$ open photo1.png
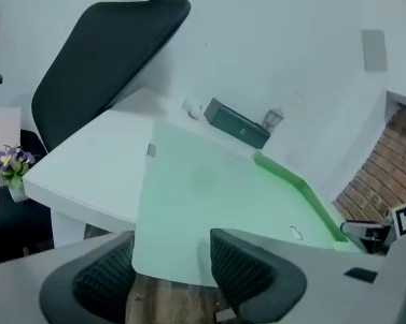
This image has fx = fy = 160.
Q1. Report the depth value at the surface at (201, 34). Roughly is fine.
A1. 51 centimeters.

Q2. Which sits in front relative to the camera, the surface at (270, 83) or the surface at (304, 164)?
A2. The surface at (270, 83).

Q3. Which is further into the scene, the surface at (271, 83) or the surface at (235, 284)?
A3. The surface at (271, 83).

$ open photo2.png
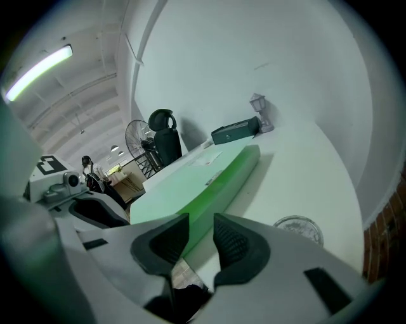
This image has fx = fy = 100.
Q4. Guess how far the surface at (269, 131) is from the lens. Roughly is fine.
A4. 38 centimeters.

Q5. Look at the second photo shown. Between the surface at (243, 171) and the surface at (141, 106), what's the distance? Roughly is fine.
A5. 212 centimeters.

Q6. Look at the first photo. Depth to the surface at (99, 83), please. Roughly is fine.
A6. 24 centimeters.

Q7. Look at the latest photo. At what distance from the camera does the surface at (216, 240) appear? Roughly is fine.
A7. 9 centimeters.

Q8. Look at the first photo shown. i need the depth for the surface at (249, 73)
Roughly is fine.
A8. 62 centimeters.

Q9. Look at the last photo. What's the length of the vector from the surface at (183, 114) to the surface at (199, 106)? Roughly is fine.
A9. 23 centimeters.

